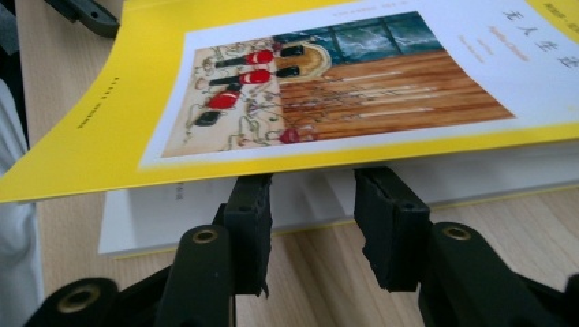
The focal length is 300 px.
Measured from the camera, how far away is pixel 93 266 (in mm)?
131

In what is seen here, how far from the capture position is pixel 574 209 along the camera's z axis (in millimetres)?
123

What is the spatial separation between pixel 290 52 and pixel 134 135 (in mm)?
74

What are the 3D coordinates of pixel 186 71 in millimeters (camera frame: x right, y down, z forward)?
(-46, -41, 132)

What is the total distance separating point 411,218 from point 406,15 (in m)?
0.117

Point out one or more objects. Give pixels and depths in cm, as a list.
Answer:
- white page block (478, 175): 13.2 cm

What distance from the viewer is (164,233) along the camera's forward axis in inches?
5.02

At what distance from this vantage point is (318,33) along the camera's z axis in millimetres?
142

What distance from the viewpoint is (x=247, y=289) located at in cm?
7.2

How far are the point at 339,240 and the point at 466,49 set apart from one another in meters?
0.095

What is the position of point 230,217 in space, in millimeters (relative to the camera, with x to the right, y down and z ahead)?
(-14, 13, 69)

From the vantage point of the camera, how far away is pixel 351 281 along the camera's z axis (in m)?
0.120

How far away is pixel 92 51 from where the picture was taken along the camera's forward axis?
18.1 centimetres

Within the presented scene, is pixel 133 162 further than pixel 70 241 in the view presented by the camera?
No

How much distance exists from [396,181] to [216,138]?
5.6cm

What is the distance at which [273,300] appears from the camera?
120 millimetres

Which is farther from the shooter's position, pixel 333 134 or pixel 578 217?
pixel 578 217

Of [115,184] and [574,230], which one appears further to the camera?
[574,230]
